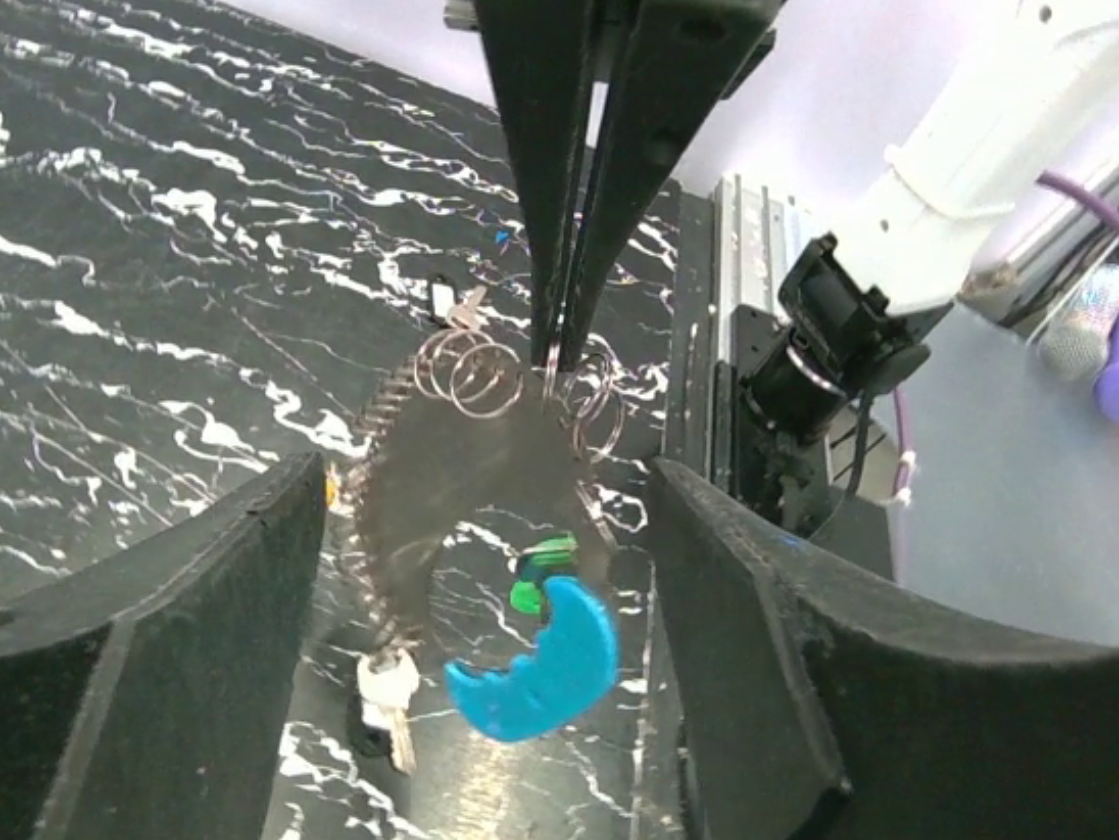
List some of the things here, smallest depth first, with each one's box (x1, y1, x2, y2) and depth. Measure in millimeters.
silver key: [357, 650, 421, 775]; 360 mm
silver key: [445, 286, 486, 331]; 542 mm

